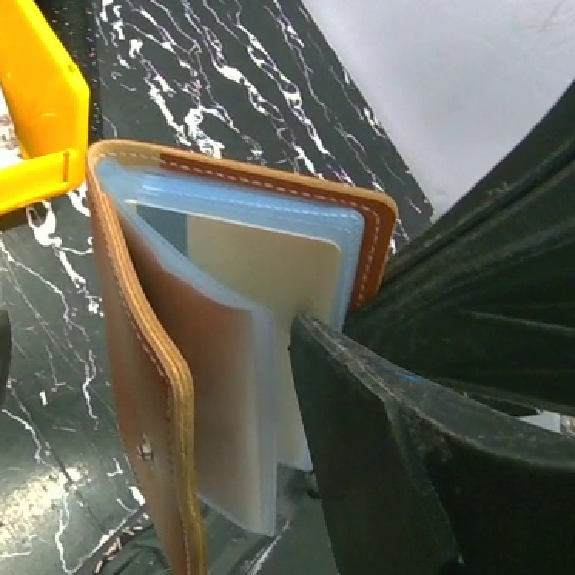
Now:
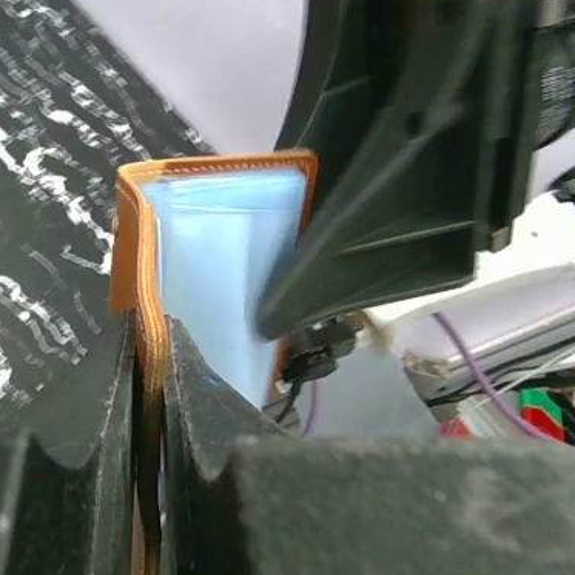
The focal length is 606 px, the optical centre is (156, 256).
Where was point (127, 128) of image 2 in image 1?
[297, 98]
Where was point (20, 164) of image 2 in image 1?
[180, 121]
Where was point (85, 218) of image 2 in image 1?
hidden
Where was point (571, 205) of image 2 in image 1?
out of view
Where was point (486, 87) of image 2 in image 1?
out of view
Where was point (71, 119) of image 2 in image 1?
[240, 78]
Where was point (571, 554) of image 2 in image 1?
on the gripper
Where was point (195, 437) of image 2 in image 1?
on the gripper
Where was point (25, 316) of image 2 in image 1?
hidden
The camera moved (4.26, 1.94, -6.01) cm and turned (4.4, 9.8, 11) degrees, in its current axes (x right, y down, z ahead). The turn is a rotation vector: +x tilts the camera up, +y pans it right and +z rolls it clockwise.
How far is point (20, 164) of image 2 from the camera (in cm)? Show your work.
In image 1: (180, 121)
Lens distortion: small
Corrected for the turn = (180, 121) rotated by (-4.4, -9.8, -11) degrees = (55, 176)
Shift in x = 55 - 20 = 35 px
Pixels from centre = 55 - 156 = -101 px
Depth = (focal length * move right - pixels from centre * move ahead) / shift = (606 * 4.26 - (-101) * (-6.01)) / 35 = (2581.56 - 607.01) / 35 = 1974.55 / 35 = 56.4 cm
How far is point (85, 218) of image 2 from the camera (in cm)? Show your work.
In image 1: hidden, so can't triangulate
Estimated depth: about 58.2 cm
